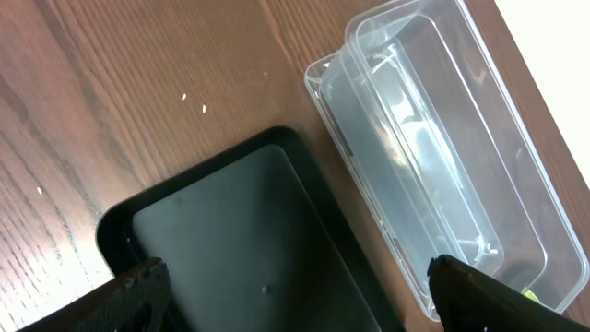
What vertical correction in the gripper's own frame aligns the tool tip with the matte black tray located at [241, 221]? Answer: down: 105 mm
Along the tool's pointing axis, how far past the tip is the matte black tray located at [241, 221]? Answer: 168 mm
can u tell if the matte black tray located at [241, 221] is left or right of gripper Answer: left
